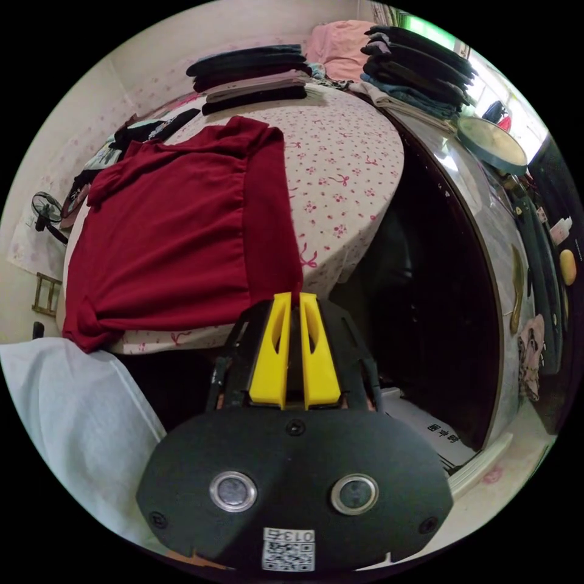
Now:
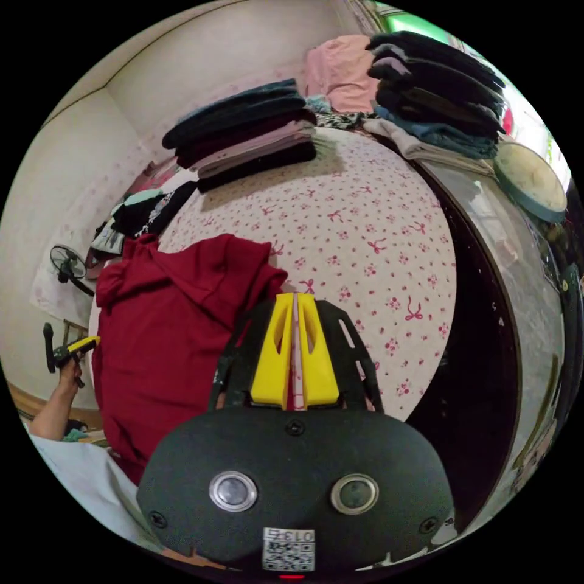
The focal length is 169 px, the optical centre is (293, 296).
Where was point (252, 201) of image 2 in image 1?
[253, 114]
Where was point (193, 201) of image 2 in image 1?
[196, 120]
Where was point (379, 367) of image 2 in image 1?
[348, 179]
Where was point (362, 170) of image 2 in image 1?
[340, 107]
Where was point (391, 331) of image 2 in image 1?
[354, 165]
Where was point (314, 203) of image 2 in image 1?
[302, 116]
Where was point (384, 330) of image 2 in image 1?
[349, 164]
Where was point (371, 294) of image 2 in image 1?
[340, 150]
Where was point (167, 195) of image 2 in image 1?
[167, 121]
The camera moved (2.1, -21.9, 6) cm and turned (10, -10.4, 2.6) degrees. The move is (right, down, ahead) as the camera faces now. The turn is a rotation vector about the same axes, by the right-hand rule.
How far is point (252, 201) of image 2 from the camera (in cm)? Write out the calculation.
In image 1: (253, 114)
Lens distortion: too large to triangulate
Depth: about 32.3 cm
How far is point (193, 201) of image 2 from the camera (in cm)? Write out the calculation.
In image 1: (196, 120)
Lens distortion: too large to triangulate
Depth: about 40.5 cm
